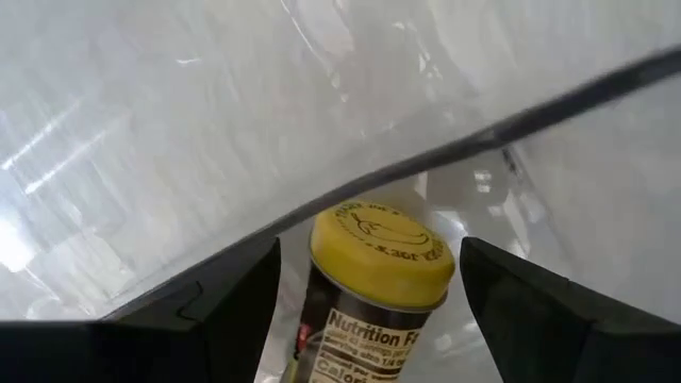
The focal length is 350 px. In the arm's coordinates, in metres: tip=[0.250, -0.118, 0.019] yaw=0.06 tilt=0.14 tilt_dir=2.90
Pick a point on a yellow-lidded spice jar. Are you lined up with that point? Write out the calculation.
Yellow-lidded spice jar: at (378, 293)
Where the gripper would land: (374, 254)
Error right in the picture ≈ 0.002 m
Error up in the picture ≈ 0.000 m
Picture right, in the arm's axes = (cos(yaw), sin(yaw)) = (cos(0.06), sin(0.06)) = (0.998, 0.060)
Picture up, in the arm's axes = (-sin(yaw), cos(yaw)) = (-0.060, 0.998)
Move = error right × picture right + error up × picture up = 0.002 × (0.998, 0.060) + 0.000 × (-0.060, 0.998) = (0.002, 0.000) m
Target = tip + move = (0.250, -0.118) + (0.002, 0.000) = (0.252, -0.118) m
Length of the move = √(0.002² + 0.000²) = 0.002 m
Lined up (within 0.02 m)? 0.002 < 0.02, so yes
